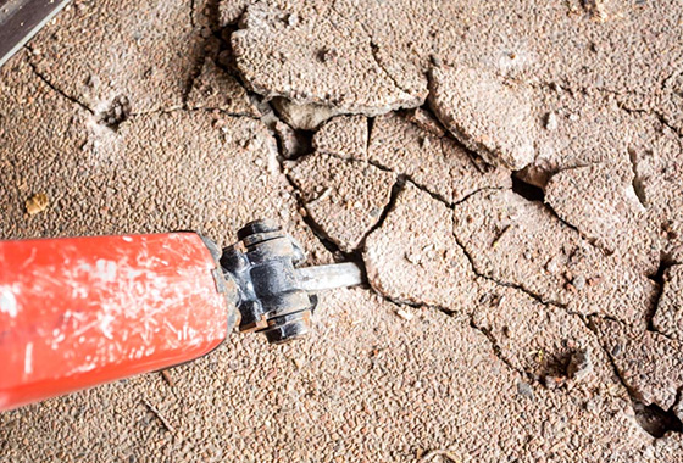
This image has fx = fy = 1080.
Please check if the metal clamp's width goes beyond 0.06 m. yes
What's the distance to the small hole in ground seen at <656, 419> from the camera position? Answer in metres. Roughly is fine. The depth is 1.7 m.
